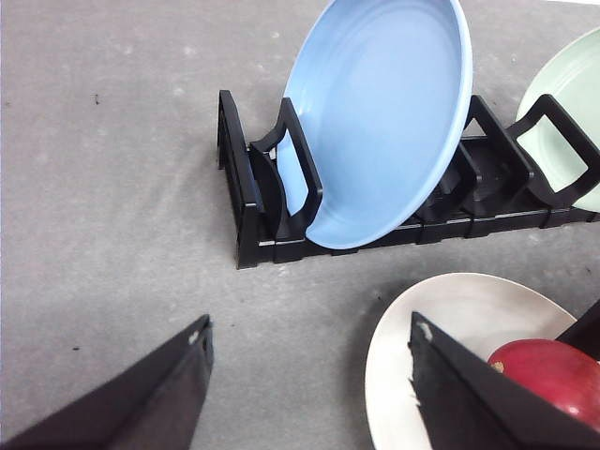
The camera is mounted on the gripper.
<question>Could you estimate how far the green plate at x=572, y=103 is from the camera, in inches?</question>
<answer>It's about 17.7 in away.</answer>
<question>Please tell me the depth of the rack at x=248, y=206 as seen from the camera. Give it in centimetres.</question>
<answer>Approximately 28.3 cm.</answer>
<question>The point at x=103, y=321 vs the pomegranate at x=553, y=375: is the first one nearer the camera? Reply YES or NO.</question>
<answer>NO.</answer>
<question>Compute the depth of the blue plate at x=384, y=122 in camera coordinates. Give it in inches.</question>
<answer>The blue plate at x=384, y=122 sits about 12.2 in away.</answer>
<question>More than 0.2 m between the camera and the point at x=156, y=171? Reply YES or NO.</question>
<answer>YES.</answer>
